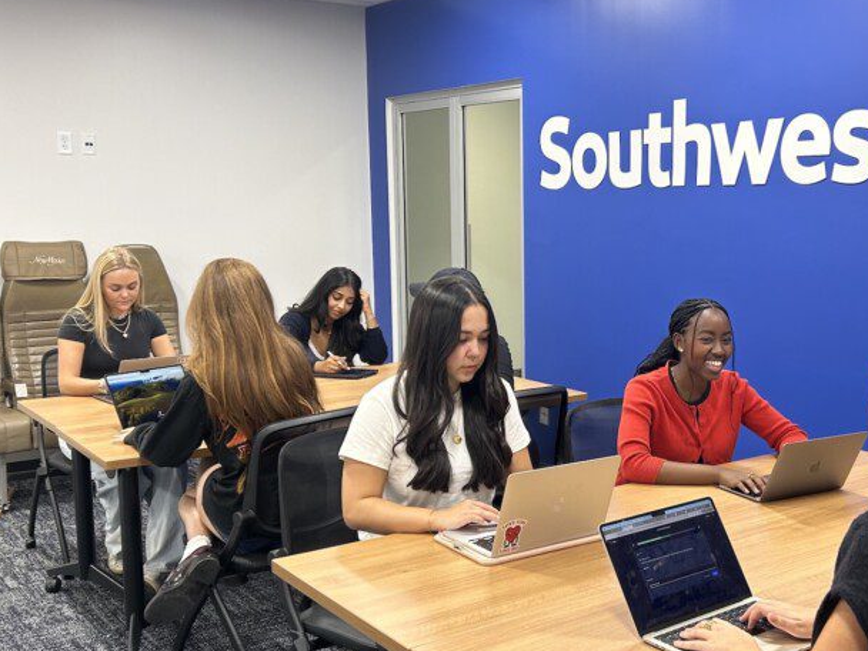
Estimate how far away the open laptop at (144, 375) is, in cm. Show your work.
Edges: (104, 385), (184, 357)
True size ≈ 30.3 cm
Size in the image = sqrt((184 - 104)^2 + (385 - 357)^2) = 85 px
Focal length ≈ 1040 px
Depth = focal length * true size / size in the image = 1040 * 30.3 / 85 = 370.7 cm
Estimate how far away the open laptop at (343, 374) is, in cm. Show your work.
Edges: (315, 375), (378, 373)
True size ≈ 28.8 cm
Size in the image = sqrt((378 - 315)^2 + (375 - 373)^2) = 63 px
Depth = focal length * true size / size in the image = 1040 * 28.8 / 63 = 475.4 cm
